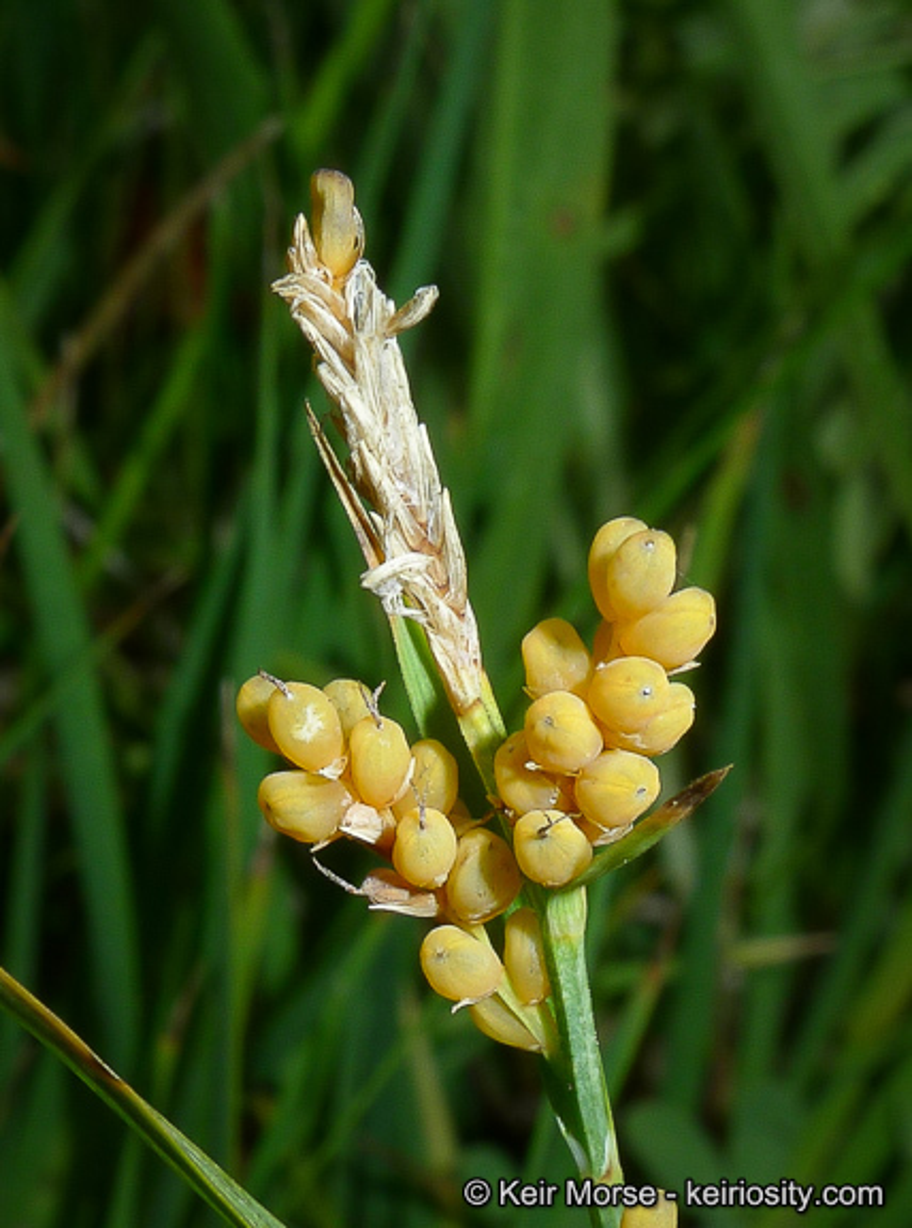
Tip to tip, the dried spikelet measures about 0.015 metres.
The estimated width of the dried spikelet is 0.003 metres.
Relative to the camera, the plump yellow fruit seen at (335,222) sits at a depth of 0.051 metres.
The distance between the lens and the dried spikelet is 0.051 metres.
